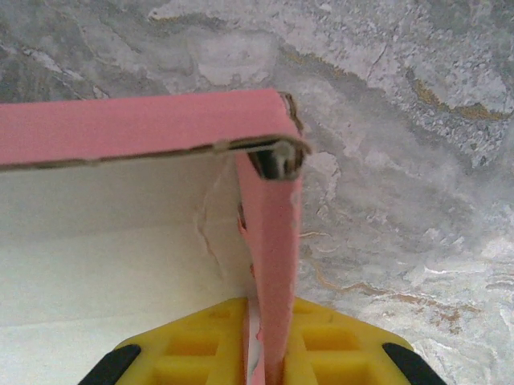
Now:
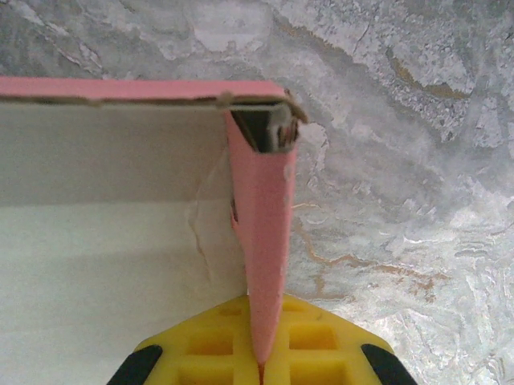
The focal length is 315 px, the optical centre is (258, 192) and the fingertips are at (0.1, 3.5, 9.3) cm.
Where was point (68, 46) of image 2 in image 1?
[83, 90]
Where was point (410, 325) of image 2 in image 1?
[431, 355]
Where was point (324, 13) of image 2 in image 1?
[334, 37]
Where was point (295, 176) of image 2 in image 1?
[304, 205]
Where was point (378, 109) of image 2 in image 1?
[396, 135]
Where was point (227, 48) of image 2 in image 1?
[232, 81]
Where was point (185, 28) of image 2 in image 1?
[190, 64]
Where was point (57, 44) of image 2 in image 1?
[73, 88]
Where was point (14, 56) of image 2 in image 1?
[37, 101]
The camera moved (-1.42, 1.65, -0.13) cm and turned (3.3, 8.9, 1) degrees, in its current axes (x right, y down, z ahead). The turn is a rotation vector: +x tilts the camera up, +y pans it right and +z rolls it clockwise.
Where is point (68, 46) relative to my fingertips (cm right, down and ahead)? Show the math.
In image 1: (83, 90)
Lens distortion: small
With the camera's turn undone = (83, 90) rotated by (-3.3, -8.9, -1) degrees = (14, 104)
Parallax in y = 104 − 46 = 58 px
Pixels from centre = 104 − 192 = -88 px
Depth = (focal length × move down − pixels from centre × move ahead) ÷ parallax = (315 × 1.65 − (-88) × (-0.13)) ÷ 58 = (519.75 − 11.44) ÷ 58 = 508.31 ÷ 58 = 8.8 cm
Right of the camera = (x − centre x) × depth ÷ focal length = (68 − 258) × 8.8 ÷ 315 = -5.3 cm
Down from the camera = (y − centre y) × depth ÷ focal length = (46 − 192) × 8.8 ÷ 315 = -4.1 cm
Offset = (right, down, depth) − fingertips = (-5.3, -4.1, 8.8) − (0.1, 3.5, 9.3) = (-5.4, -7.6, -0.5) cm
Would the fingertips close on that exact spot? no
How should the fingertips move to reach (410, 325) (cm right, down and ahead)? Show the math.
In image 1: (431, 355)
Lens distortion: small
With the camera's turn undone = (431, 355) rotated by (-3.3, -8.9, -1) degrees = (379, 364)
Parallax in y = 364 − 325 = 39 px
Pixels from centre = 364 − 192 = 172 px
Depth = (focal length × move down − pixels from centre × move ahead) ÷ parallax = (315 × 1.65 − 172 × (-0.13)) ÷ 39 = (519.75 − (-22.36)) ÷ 39 = 542.11 ÷ 39 = 13.9 cm
Right of the camera = (x − centre x) × depth ÷ focal length = (410 − 258) × 13.9 ÷ 315 = 6.7 cm
Down from the camera = (y − centre y) × depth ÷ focal length = (325 − 192) × 13.9 ÷ 315 = 5.9 cm
Offset = (right, down, depth) − fingertips = (6.7, 5.9, 13.9) − (0.1, 3.5, 9.3) = (6.6, 2.4, 4.6) cm
Would the fingertips close on that exact spot? no
